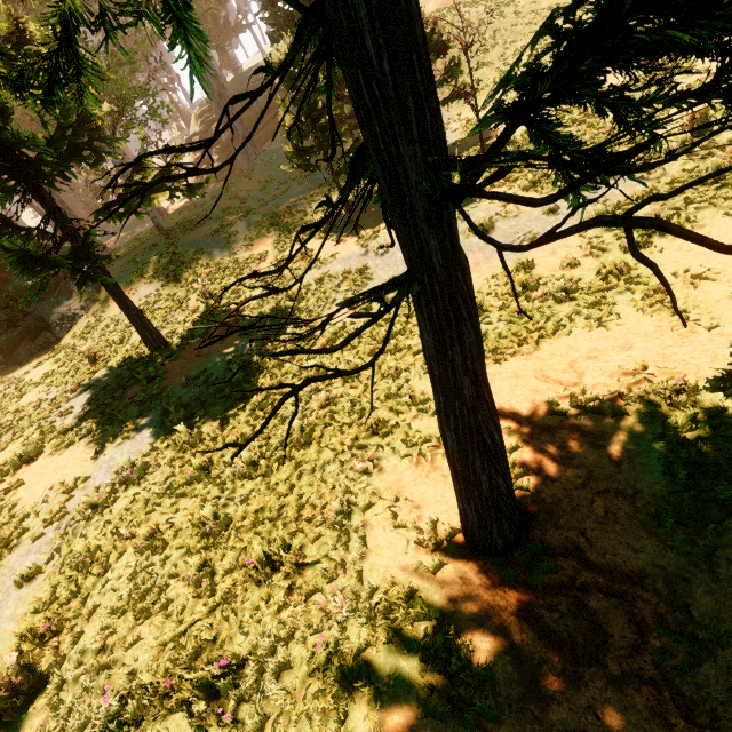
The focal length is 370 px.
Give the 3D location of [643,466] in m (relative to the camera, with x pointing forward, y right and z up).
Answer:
(5.06, 3.84, -1.38)

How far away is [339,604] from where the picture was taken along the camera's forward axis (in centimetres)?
459

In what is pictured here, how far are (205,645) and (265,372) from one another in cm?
663

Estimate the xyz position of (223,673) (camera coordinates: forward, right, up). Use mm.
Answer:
(4398, -1711, -3691)

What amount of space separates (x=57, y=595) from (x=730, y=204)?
50.5 ft

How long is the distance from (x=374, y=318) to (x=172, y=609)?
215 inches

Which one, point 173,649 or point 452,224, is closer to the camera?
point 452,224

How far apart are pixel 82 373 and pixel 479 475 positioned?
16.1m

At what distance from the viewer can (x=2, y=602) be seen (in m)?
6.25

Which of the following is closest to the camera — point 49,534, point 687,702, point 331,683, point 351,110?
point 687,702

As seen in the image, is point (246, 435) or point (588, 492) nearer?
point (588, 492)

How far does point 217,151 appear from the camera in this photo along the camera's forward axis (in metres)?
41.6

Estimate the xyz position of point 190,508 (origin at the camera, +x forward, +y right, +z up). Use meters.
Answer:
(6.90, -3.31, -2.68)

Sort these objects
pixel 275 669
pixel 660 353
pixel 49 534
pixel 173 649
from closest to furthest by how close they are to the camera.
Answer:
pixel 275 669 → pixel 173 649 → pixel 660 353 → pixel 49 534

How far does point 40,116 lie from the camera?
1141 cm

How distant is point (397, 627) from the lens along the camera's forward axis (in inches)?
165

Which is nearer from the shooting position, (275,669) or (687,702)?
(687,702)

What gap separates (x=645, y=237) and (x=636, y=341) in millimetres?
3632

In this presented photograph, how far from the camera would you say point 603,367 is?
263 inches

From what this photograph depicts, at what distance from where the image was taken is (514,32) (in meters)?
23.3

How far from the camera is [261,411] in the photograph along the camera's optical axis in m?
9.06

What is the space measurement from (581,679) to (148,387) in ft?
40.1

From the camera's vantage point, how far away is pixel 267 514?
6.24m
